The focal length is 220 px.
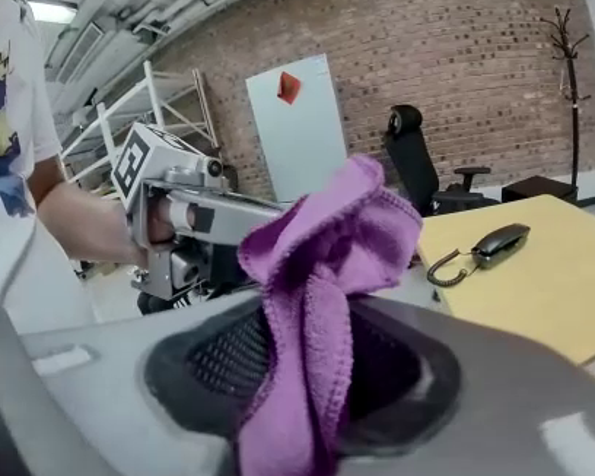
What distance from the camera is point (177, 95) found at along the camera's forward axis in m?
1.758

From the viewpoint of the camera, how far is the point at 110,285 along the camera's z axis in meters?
2.325

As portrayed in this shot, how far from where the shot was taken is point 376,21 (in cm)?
106.0

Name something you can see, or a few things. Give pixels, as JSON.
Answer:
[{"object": "purple cloth", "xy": [320, 254]}]

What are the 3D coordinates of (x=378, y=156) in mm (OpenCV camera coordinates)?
(653, -628, 1605)

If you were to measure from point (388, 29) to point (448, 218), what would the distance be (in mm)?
1506

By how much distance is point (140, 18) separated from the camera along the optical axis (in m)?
1.128

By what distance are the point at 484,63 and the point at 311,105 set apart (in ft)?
4.629

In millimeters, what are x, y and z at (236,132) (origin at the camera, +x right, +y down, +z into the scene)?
(-577, -969, 1848)

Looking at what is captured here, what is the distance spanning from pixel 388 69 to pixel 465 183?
99.2cm

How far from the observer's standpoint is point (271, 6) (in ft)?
3.844

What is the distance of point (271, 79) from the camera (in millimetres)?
1014

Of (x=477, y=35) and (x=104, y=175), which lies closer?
(x=477, y=35)

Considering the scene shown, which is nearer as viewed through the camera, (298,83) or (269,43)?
(298,83)

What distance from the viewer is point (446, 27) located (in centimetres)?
92.7

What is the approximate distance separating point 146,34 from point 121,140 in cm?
152.2

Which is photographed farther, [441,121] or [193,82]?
[193,82]

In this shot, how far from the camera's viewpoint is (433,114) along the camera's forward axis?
1.309 m
